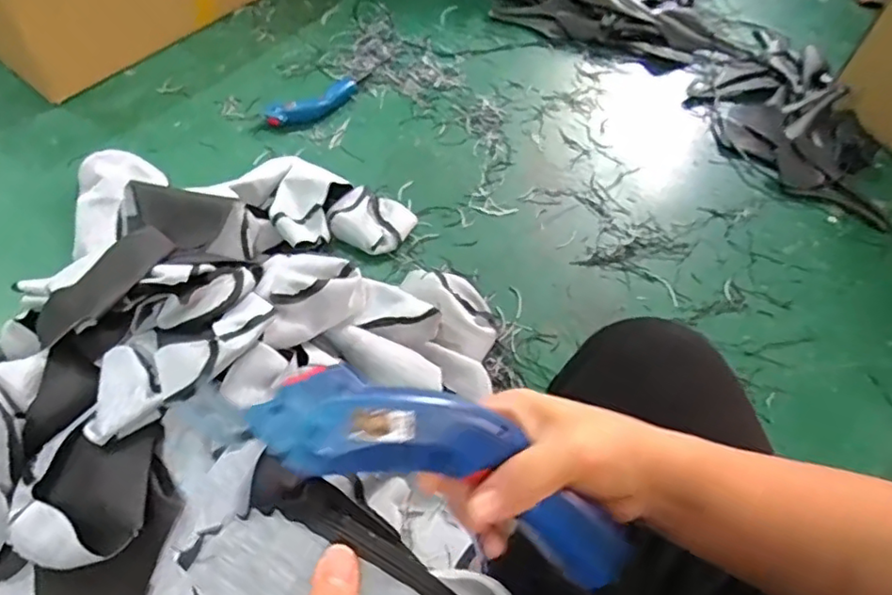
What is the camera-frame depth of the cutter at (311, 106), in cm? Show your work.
Opposite edges: (264, 124), (359, 86)
Actual span across the line of sight ~ 21.7 cm
Span in the image = sqrt((359 - 264)**2 + (124 - 86)**2) = 102 px
Focal length ~ 600 px
Distance from the camera = focal length * actual span / span in the image = 600 * 21.7 / 102 = 127.6 cm
